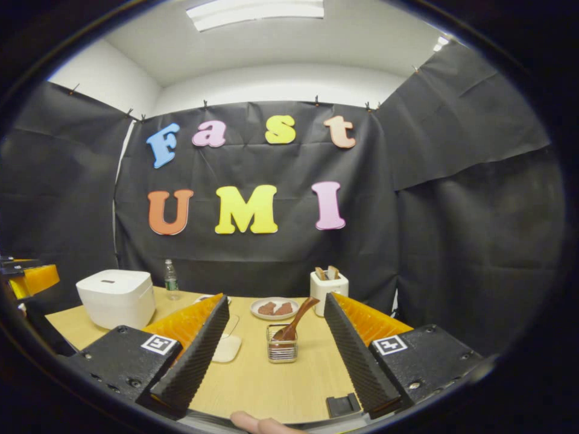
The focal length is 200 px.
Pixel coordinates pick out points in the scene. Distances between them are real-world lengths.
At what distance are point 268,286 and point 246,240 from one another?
0.32m

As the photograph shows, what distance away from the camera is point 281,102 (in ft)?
4.00

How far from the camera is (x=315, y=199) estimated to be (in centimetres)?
109.2

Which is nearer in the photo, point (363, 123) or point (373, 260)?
point (373, 260)

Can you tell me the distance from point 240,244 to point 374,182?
90.3 cm

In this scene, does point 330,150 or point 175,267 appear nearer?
point 175,267

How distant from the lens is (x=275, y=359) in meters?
0.36

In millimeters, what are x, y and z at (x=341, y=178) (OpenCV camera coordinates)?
(314, -263, 1103)

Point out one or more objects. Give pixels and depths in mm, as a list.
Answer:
- chopstick holder (281, 350): 361 mm
- wooden spoon (300, 314): 424 mm

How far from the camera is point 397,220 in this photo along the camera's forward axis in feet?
3.44

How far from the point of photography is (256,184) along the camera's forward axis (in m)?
1.11

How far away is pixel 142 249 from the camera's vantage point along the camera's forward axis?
3.122 feet

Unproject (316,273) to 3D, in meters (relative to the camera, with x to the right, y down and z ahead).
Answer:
(0.118, 0.275, 0.787)

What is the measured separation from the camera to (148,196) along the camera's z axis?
101.9 cm

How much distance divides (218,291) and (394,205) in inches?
47.08

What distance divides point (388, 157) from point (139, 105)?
2248 millimetres

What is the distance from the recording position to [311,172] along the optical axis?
1.13 m
